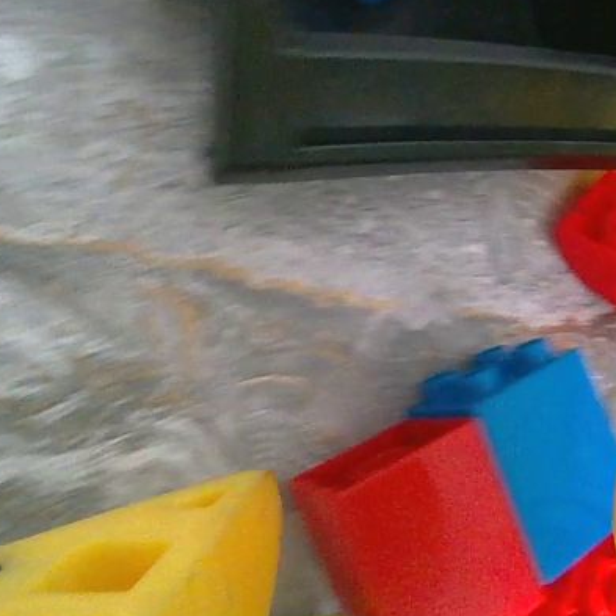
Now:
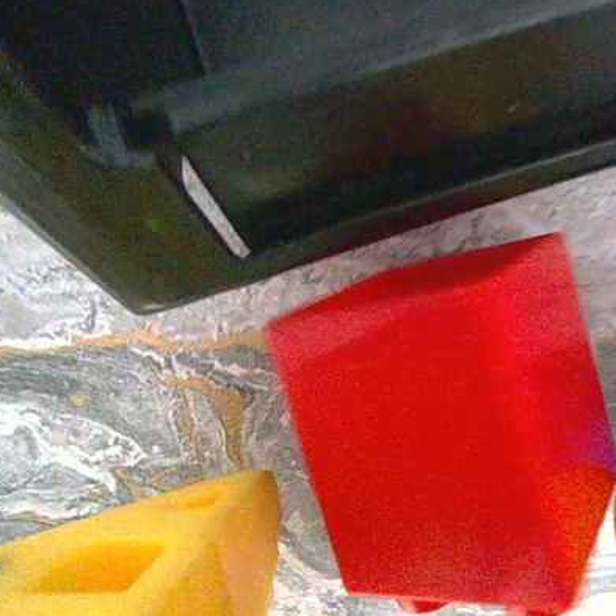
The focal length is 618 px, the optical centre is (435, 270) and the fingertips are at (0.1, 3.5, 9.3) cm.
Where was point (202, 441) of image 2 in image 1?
[159, 340]
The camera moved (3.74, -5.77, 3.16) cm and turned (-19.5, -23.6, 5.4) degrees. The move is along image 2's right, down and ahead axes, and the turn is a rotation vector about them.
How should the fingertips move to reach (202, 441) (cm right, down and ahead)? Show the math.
In image 1: (159, 340)
Lens distortion: small
Corrected for the turn = (159, 340) rotated by (19.5, 23.6, -5.4) degrees = (427, 140)
Disparity in y = 140 − 441 = -301 px
Pixels from centre = 140 − 270 = -130 px
Depth = (focal length × move down − pixels from centre × move ahead) / disparity = (618 × (-5.77) − (-130) × 3.16) / (-301) = (-3565.86 − (-410.8)) / (-301) = -3155.06 / (-301) = 10.5 cm
Right of the camera = (x − centre x) × depth / focal length = (202 − 435) × 10.5 / 618 = -4.0 cm
Down from the camera = (y − centre y) × depth / focal length = (441 − 270) × 10.5 / 618 = 2.9 cm
Offset = (right, down, depth) − fingertips = (-4.0, 2.9, 10.5) − (0.1, 3.5, 9.3) = (-4.1, -0.6, 1.2) cm
Between the fingers? maybe
